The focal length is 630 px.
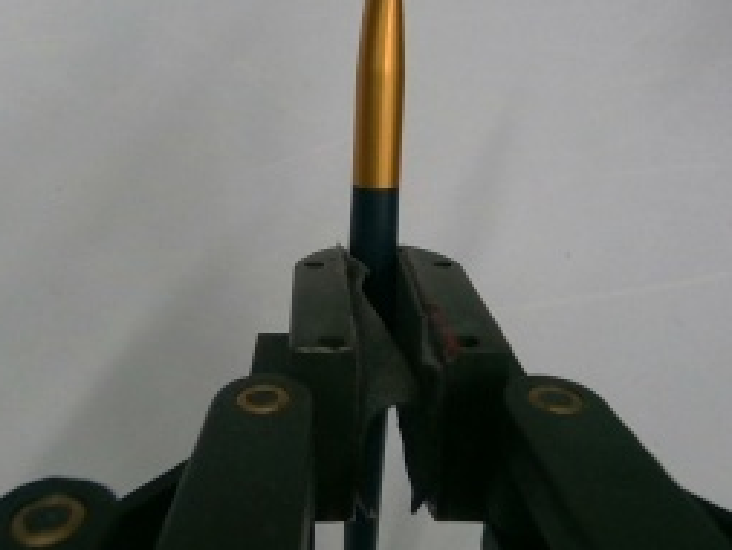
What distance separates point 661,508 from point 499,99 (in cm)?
14.3

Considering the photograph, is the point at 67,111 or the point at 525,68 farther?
the point at 525,68

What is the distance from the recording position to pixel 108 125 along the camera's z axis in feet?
0.52

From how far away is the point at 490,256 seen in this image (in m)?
0.17

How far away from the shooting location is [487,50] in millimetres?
183

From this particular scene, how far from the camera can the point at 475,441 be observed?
71mm

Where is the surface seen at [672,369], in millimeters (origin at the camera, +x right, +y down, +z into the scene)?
(81, 25, 175)

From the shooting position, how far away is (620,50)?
0.19 meters

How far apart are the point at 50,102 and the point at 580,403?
148mm

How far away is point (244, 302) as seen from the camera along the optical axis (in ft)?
0.51

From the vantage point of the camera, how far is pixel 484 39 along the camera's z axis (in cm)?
18.4

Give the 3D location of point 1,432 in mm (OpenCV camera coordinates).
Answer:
(-85, 37, 139)

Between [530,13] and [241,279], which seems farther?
[530,13]

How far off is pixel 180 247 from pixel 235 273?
1.5 centimetres

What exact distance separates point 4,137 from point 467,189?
122 millimetres

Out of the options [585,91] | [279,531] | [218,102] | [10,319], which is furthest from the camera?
[585,91]

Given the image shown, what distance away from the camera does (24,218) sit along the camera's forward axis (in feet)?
0.49
